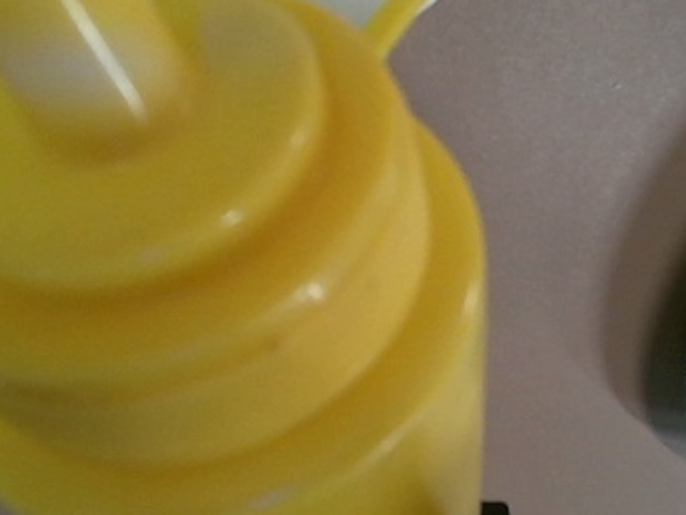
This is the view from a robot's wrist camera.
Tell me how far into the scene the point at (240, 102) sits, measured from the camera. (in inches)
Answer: 2.6
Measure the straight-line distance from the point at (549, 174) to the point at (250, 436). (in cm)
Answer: 14.6
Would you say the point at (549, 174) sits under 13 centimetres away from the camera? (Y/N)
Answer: N
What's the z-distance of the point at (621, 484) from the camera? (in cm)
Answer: 29.0
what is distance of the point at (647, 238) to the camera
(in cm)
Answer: 21.6
